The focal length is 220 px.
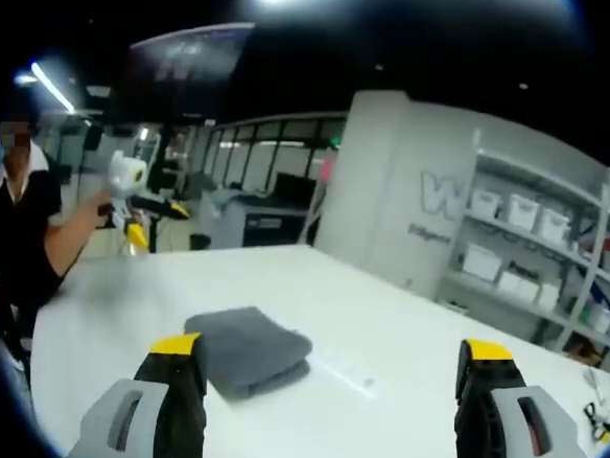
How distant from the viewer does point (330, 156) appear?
3396mm

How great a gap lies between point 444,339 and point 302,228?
2598mm

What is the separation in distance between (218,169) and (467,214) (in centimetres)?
582.3

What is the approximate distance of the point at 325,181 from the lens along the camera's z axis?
3176mm

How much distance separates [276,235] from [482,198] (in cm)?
231.0

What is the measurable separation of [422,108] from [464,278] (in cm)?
213.9

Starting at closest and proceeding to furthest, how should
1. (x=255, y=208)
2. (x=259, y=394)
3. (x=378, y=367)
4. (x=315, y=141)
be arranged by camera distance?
1. (x=259, y=394)
2. (x=378, y=367)
3. (x=255, y=208)
4. (x=315, y=141)

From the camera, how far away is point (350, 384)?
12.84 inches

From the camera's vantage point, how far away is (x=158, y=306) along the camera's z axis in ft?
1.32

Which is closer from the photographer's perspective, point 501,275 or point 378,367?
point 378,367

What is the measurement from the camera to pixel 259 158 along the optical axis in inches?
184.58

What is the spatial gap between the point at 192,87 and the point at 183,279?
0.55m

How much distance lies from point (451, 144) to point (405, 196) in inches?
34.69

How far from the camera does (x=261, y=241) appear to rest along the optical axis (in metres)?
2.59

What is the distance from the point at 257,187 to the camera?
468.4 cm

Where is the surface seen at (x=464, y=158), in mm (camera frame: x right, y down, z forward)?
(1786, -843, 1955)

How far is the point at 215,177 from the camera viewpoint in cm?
576.8

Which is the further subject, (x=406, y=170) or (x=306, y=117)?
(x=306, y=117)

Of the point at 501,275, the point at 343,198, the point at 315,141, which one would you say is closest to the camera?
the point at 501,275

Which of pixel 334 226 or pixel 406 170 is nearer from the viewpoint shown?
pixel 406 170

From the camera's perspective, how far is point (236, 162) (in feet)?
17.09

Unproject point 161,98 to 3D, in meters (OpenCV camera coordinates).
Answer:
(-0.447, -0.401, 0.484)

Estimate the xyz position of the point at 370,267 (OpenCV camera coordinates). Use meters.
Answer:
(0.840, 0.490, 2.739)
